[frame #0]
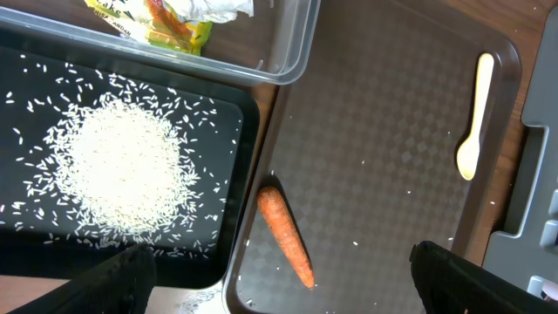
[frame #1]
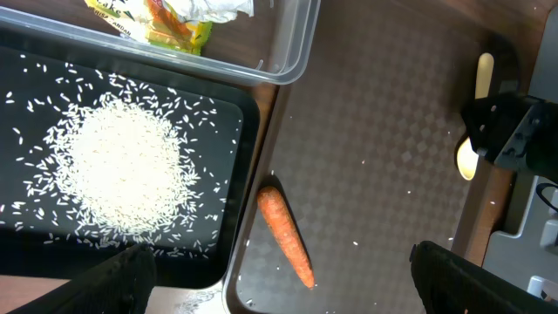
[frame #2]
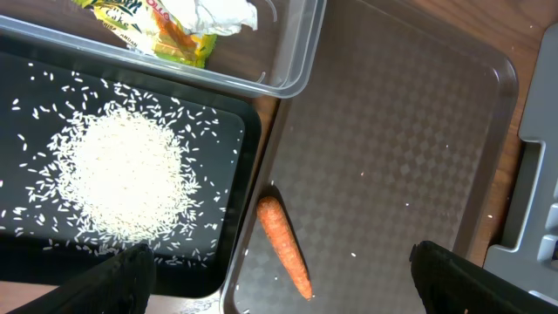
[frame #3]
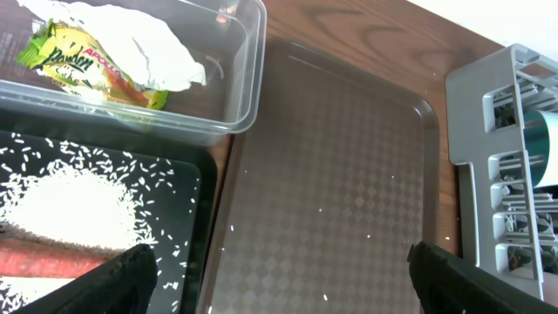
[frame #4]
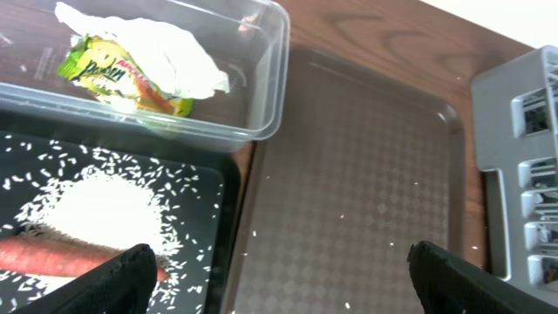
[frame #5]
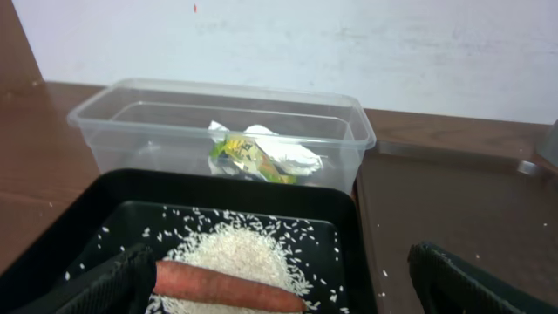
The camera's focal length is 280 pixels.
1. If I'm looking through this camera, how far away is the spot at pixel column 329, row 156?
The estimated depth of the spot at pixel column 329, row 156 from the camera is 0.294 meters.
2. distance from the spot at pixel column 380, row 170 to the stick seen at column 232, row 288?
The estimated distance from the stick seen at column 232, row 288 to the spot at pixel column 380, row 170 is 0.279 meters.
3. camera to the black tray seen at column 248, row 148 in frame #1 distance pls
Relative to the camera, the black tray seen at column 248, row 148 in frame #1 sits at a depth of 0.290 meters.
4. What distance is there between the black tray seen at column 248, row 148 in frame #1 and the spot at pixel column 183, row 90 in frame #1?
The distance of the black tray seen at column 248, row 148 in frame #1 from the spot at pixel column 183, row 90 in frame #1 is about 0.085 meters.
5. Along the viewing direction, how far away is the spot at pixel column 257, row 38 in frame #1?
The camera is separated from the spot at pixel column 257, row 38 in frame #1 by 0.288 meters.
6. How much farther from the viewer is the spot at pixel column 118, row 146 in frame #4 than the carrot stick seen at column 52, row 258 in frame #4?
Behind the carrot stick seen at column 52, row 258 in frame #4, at a greater camera distance, sits the spot at pixel column 118, row 146 in frame #4, by 0.053 meters.
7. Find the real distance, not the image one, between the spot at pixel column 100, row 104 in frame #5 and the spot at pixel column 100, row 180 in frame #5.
Between the spot at pixel column 100, row 104 in frame #5 and the spot at pixel column 100, row 180 in frame #5, the distance is 0.099 meters.
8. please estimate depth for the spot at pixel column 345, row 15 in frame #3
The spot at pixel column 345, row 15 in frame #3 lies at roughly 0.426 meters from the camera.
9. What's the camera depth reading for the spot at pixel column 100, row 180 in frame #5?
The z-distance from the camera to the spot at pixel column 100, row 180 in frame #5 is 0.293 meters.
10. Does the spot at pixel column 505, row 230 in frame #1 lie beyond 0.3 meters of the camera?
Yes
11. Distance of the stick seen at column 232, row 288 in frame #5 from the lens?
From the lens, the stick seen at column 232, row 288 in frame #5 is about 0.222 meters away.
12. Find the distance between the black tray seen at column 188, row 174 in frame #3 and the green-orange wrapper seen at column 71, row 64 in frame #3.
The vector from the black tray seen at column 188, row 174 in frame #3 to the green-orange wrapper seen at column 71, row 64 in frame #3 has a length of 0.136 meters.
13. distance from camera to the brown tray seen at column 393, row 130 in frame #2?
The range from the camera to the brown tray seen at column 393, row 130 in frame #2 is 0.341 meters.
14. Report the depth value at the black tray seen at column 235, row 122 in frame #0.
Measured from the camera, the black tray seen at column 235, row 122 in frame #0 is 0.291 meters away.
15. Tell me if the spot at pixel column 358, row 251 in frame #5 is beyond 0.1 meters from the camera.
Yes
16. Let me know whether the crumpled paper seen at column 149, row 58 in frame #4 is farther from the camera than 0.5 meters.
No
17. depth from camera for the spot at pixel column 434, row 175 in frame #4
In camera coordinates, the spot at pixel column 434, row 175 in frame #4 has a depth of 0.400 meters.
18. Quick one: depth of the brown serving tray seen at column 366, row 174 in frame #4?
The camera sees the brown serving tray seen at column 366, row 174 in frame #4 at a depth of 0.364 meters.
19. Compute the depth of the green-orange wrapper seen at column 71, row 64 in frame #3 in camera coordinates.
The range from the camera to the green-orange wrapper seen at column 71, row 64 in frame #3 is 0.224 meters.
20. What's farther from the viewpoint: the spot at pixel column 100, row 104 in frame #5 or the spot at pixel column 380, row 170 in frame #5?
Comparing the spot at pixel column 100, row 104 in frame #5 with the spot at pixel column 380, row 170 in frame #5, the object at greater depth is the spot at pixel column 380, row 170 in frame #5.
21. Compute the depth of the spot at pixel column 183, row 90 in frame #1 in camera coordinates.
The estimated depth of the spot at pixel column 183, row 90 in frame #1 from the camera is 0.275 meters.
